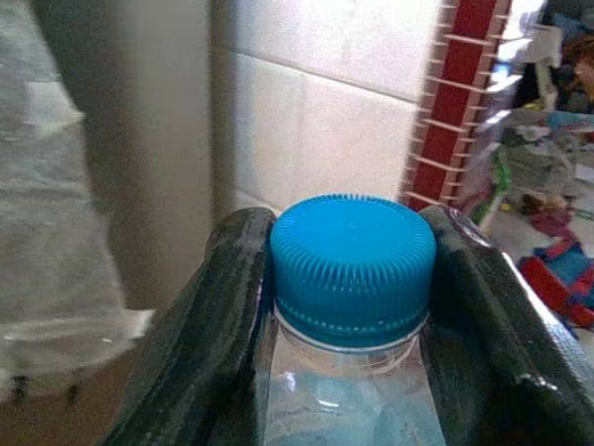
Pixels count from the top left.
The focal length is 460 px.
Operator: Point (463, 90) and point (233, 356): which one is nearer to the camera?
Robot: Point (233, 356)
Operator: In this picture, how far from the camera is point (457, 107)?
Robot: 50.4 cm
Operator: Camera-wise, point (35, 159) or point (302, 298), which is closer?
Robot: Point (302, 298)
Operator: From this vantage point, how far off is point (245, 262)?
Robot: 7.4 cm
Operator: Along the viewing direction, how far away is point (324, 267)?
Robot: 7.4 cm
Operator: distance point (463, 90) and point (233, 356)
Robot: 49.9 cm
